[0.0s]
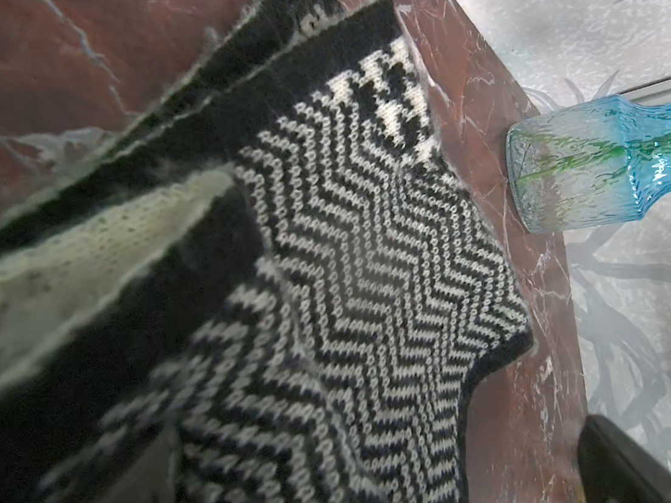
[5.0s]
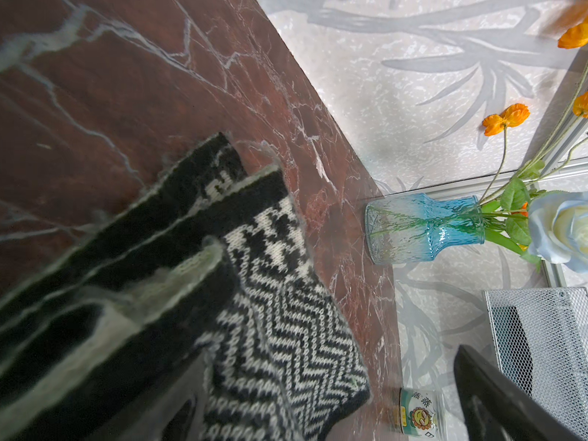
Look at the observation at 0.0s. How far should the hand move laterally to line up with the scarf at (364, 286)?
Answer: 5mm to the left.
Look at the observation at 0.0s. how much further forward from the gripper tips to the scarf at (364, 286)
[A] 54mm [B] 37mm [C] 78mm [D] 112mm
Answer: [C]
